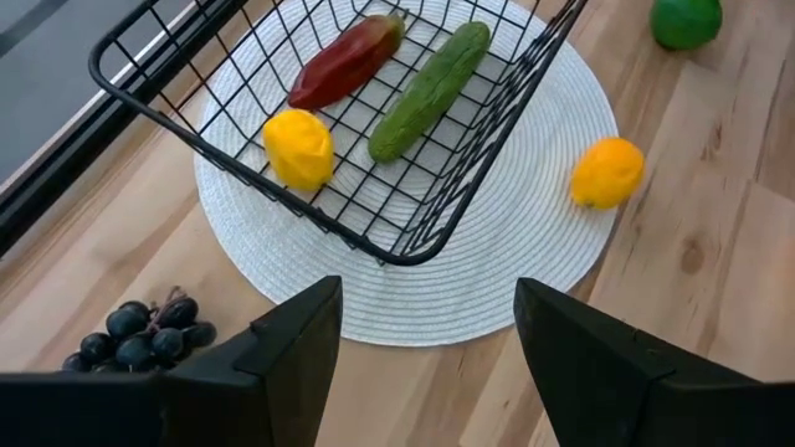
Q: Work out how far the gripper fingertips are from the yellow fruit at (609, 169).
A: 25.8 cm.
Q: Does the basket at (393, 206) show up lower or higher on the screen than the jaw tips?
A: Higher.
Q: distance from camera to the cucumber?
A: 33.0 cm.
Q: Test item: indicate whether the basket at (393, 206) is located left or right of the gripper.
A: Left.
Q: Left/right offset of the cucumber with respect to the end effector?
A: 2.0 cm to the right.
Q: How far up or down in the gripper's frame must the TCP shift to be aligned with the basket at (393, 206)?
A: 4.2 cm down.
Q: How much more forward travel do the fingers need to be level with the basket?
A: 21.9 cm.
